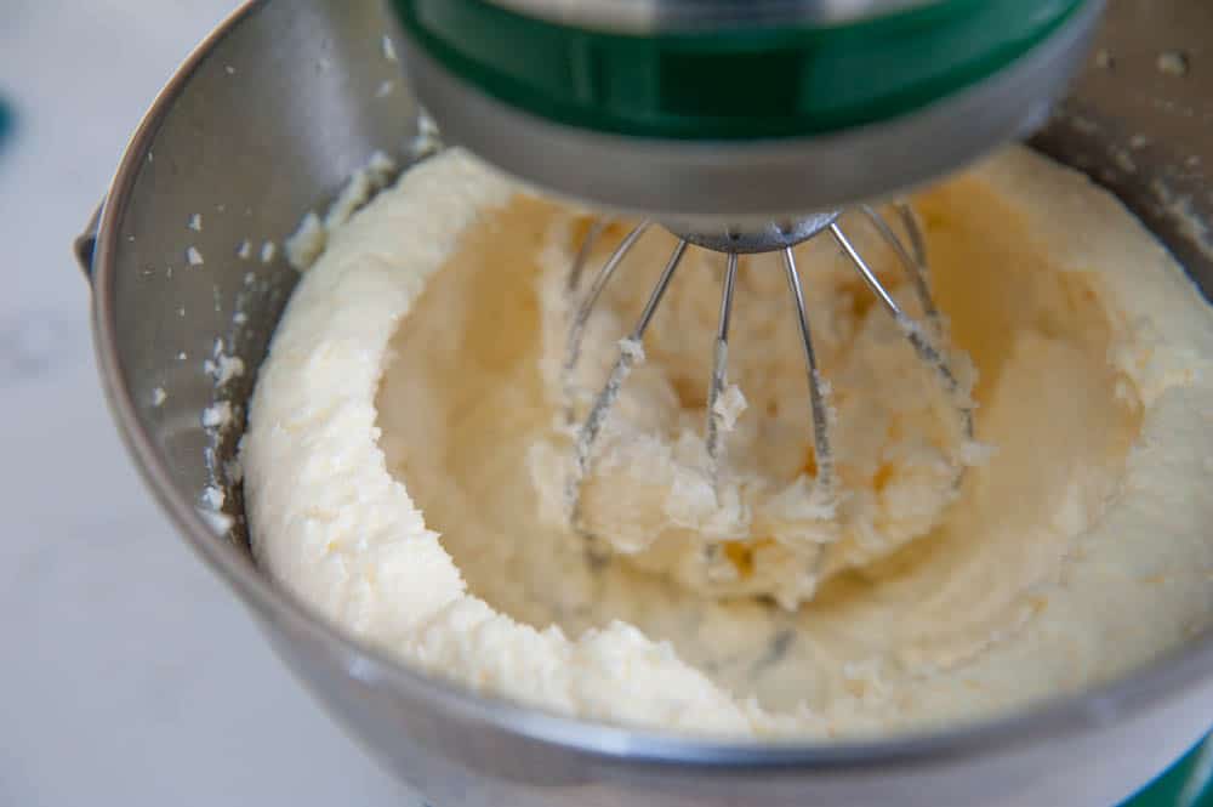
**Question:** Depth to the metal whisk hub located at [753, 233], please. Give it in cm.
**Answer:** about 40.4 cm

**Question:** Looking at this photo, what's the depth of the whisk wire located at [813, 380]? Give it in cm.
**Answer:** about 44.8 cm

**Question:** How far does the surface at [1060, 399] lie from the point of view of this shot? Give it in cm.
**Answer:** about 49.5 cm

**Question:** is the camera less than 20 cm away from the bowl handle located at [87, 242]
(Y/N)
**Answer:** N

